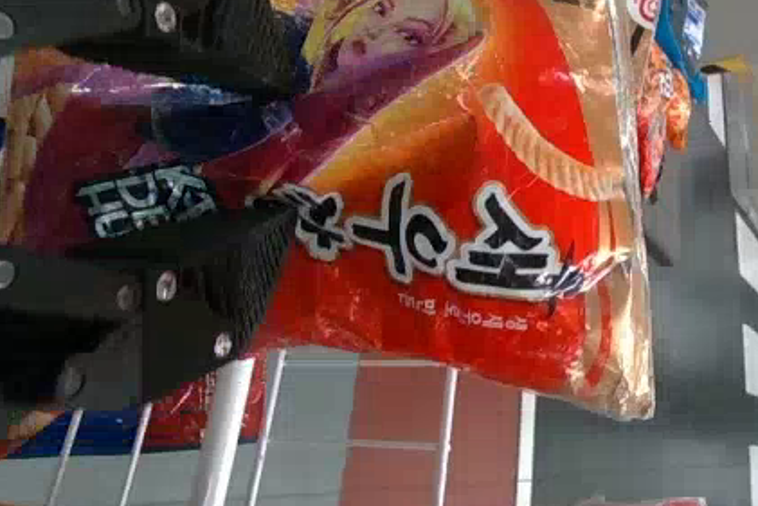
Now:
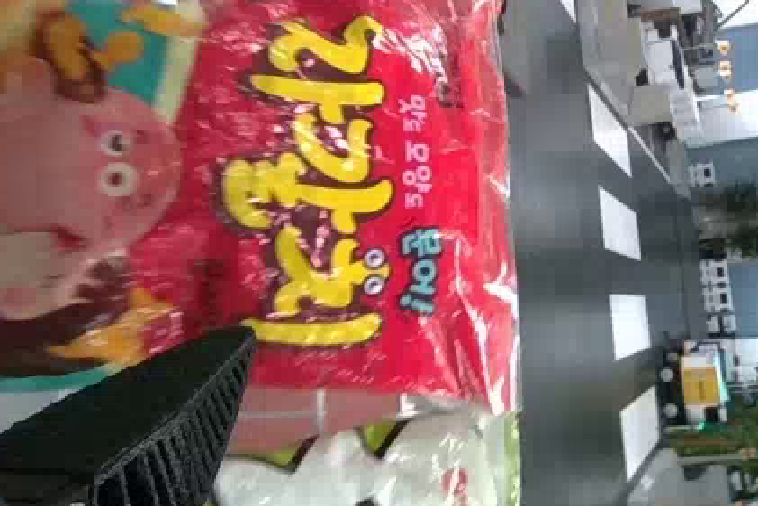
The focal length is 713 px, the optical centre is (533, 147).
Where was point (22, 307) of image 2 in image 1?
out of view
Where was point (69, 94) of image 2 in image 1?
out of view
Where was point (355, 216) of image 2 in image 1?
out of view
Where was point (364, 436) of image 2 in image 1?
out of view
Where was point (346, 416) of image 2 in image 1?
out of view
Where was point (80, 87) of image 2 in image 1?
out of view
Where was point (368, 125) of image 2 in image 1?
out of view
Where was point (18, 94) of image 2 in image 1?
out of view
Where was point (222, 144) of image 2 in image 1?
out of view
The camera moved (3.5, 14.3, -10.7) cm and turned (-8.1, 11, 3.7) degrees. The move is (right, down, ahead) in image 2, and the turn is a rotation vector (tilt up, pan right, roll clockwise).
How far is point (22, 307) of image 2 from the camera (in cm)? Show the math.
Match in image 1: out of view, so can't triangulate
Depth ≈ 21.0 cm
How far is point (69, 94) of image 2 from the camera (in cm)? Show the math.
Match in image 1: out of view, so can't triangulate
Depth ≈ 21.9 cm
